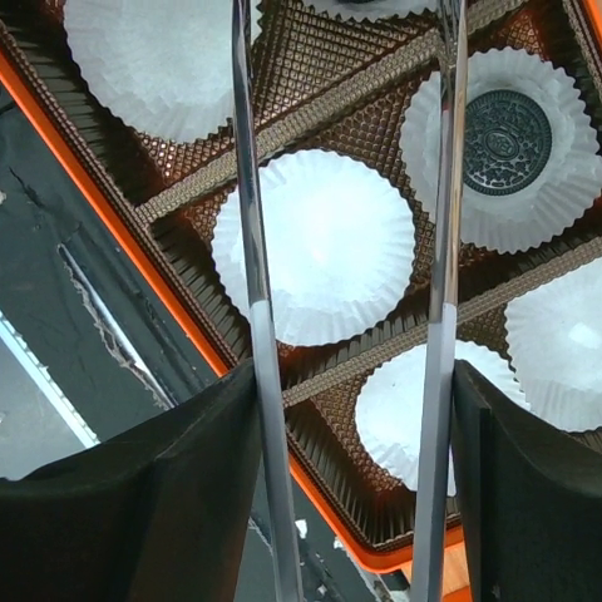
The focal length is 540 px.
Would you say the orange-rimmed box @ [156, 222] is left or right of the gripper?

left

What's the approach-axis offset to the orange-rimmed box from the fingertips (centimetres)? Round it.

about 9 cm

